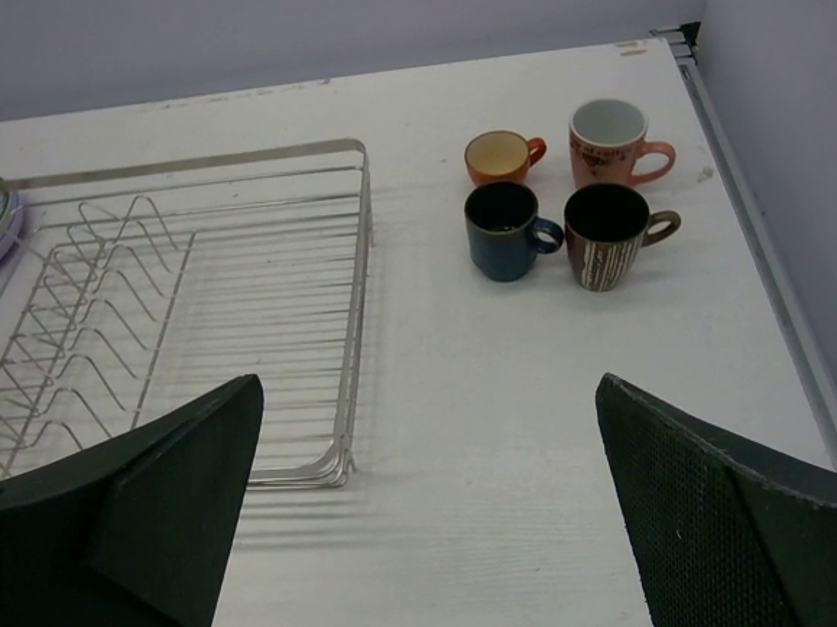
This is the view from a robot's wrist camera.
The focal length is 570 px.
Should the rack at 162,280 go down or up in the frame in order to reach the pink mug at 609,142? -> Up.
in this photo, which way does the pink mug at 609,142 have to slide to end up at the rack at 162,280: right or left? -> Left.
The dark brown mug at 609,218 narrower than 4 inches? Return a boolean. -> True
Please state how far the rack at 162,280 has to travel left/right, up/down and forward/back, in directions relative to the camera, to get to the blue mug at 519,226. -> 14.5 inches to the right, then 1.9 inches up, then 3.3 inches back.
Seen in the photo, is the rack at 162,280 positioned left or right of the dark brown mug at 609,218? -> Left.
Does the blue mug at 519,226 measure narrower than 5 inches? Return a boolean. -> True
